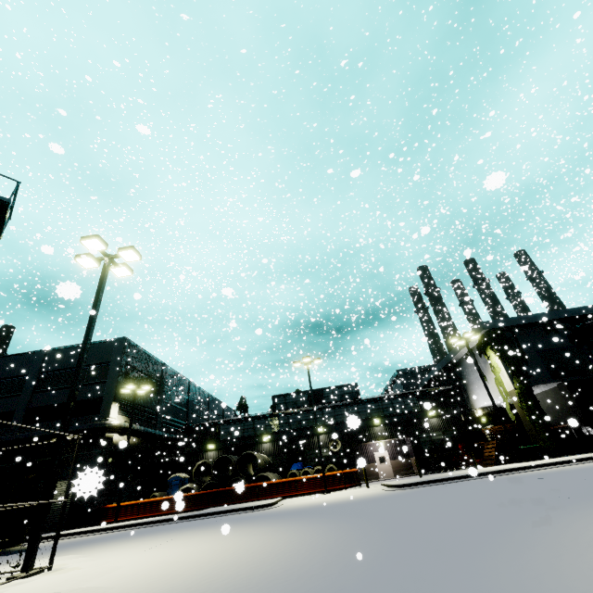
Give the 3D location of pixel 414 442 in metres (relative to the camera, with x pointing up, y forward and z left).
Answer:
(-15.09, 30.66, -12.21)

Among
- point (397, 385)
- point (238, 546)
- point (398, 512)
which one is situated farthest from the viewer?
point (397, 385)

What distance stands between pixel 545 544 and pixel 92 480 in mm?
6264

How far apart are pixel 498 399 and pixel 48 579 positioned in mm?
32394

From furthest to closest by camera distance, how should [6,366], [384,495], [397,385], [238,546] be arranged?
[397,385] > [6,366] > [384,495] > [238,546]

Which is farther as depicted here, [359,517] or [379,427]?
[379,427]

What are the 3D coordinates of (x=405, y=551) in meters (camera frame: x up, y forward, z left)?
(-4.34, 5.04, -1.85)

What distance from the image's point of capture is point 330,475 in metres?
22.5

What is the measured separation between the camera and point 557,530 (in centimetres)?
502

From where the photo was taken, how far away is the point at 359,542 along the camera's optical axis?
6.18m

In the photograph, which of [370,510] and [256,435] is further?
[256,435]

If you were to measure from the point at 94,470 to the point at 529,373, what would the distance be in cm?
3113

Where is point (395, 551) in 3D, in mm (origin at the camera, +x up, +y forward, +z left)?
(-4422, 5137, -1710)

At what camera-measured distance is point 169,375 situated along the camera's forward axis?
37250mm

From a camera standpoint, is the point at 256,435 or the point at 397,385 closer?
the point at 256,435

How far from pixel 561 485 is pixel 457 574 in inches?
391

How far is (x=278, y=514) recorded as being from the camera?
13797mm

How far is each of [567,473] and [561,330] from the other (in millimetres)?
17503

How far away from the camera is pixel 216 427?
33.2 meters

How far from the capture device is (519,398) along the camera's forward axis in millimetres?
23109

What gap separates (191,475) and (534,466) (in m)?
29.7

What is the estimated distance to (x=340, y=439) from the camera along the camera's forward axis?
103 ft

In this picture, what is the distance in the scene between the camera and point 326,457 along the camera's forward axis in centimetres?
3084
